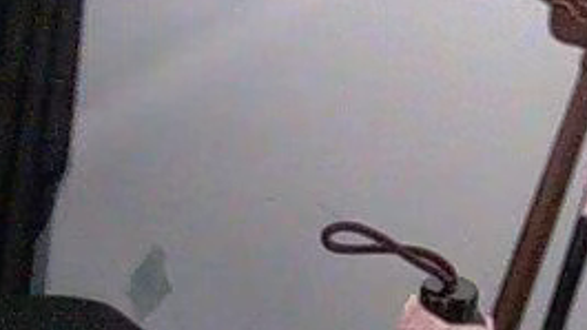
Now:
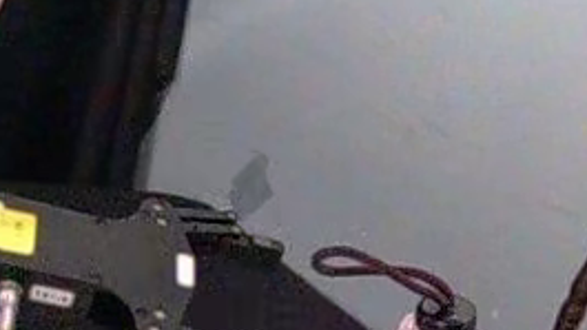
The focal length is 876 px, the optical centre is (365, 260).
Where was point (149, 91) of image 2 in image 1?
[40, 186]
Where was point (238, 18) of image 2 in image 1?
[125, 105]
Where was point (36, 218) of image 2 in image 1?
out of view
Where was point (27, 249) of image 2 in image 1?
out of view
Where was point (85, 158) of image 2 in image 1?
out of view
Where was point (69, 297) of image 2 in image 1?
out of view
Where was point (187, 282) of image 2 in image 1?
out of view
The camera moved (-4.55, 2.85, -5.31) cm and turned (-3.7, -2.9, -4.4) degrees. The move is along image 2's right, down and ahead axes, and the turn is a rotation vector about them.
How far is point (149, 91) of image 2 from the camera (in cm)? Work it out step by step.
Match in image 1: (40, 186)
Lens distortion: small
Corrected for the turn = (40, 186) rotated by (3.7, 2.9, 4.4) degrees = (96, 108)
Shift in x = 96 − 149 = -53 px
Pixels from centre = 96 − 365 = -269 px
Depth = (focal length × move right − pixels from centre × move ahead) / shift = (876 × (-4.55) − (-269) × (-5.31)) / (-53) = (-3985.8 − 1428.39) / (-53) = -5414.19 / (-53) = 102.2 cm
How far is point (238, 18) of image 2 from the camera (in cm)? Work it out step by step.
Match in image 1: (125, 105)
Lens distortion: small
Corrected for the turn = (125, 105) rotated by (3.7, 2.9, 4.4) degrees = (184, 32)
Shift in x = 184 − 238 = -54 px
Pixels from centre = 184 − 365 = -181 px
Depth = (focal length × move right − pixels from centre × move ahead) / shift = (876 × (-4.55) − (-181) × (-5.31)) / (-54) = (-3985.8 − 961.11) / (-54) = -4946.91 / (-54) = 91.6 cm
